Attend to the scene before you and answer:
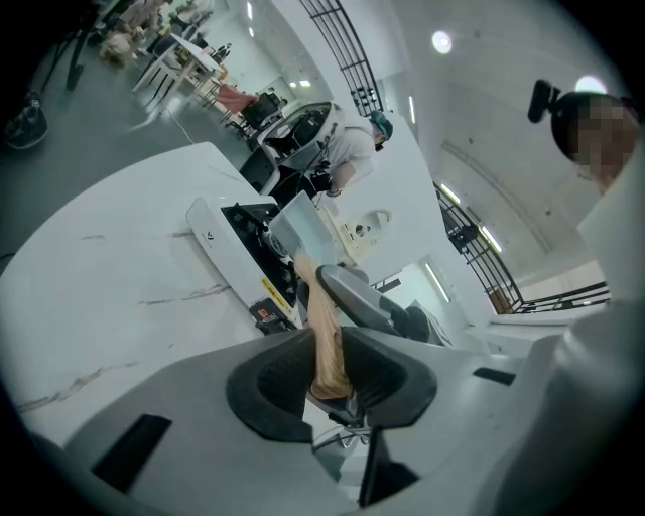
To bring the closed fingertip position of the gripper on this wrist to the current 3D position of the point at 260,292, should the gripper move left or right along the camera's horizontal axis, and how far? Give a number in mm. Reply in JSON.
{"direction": "left", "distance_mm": 113}

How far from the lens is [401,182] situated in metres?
2.243

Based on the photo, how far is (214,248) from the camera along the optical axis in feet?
0.684

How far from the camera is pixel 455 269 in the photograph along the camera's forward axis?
3.008m

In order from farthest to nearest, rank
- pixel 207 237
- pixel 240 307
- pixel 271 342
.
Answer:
1. pixel 240 307
2. pixel 207 237
3. pixel 271 342

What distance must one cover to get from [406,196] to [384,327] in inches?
102.17

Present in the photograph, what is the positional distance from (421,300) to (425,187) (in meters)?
2.864

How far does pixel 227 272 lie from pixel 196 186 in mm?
221

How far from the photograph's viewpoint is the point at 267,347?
7.2 cm

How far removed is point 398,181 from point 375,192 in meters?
0.446

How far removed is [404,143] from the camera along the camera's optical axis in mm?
2426

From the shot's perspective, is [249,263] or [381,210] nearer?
[249,263]

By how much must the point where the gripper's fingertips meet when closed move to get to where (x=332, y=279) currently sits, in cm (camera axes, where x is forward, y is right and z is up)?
(0.5, -0.3, 3.5)

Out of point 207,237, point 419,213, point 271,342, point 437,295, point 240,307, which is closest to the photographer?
point 271,342

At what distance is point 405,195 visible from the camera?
216.8cm

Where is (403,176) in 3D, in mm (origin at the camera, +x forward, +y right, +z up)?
(2250, 1325, 1349)

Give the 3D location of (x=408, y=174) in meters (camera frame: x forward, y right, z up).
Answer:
(2.225, 1.414, 1.387)

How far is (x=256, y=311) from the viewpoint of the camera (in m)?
0.238

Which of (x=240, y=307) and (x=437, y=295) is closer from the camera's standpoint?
(x=240, y=307)

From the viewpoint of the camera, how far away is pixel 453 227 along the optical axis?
3154 millimetres

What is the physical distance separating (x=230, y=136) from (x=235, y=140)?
0.126 m

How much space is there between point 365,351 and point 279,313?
18.9 centimetres

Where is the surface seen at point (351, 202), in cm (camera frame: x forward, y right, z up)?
(251.6, 44.0, 93.2)

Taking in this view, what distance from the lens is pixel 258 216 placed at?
0.975 ft

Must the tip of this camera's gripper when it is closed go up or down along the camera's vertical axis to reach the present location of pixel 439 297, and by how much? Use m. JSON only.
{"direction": "down", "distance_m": 1.038}

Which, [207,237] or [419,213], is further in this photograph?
[419,213]

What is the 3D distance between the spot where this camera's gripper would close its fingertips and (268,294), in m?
0.156
